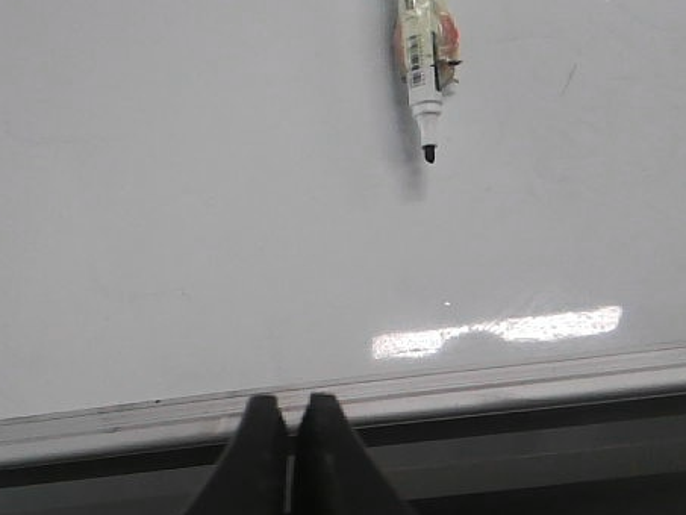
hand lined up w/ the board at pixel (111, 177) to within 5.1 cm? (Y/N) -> N
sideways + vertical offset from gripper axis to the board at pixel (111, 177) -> left: 80 mm, down: 24 mm
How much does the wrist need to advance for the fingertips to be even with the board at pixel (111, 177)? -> 236 mm
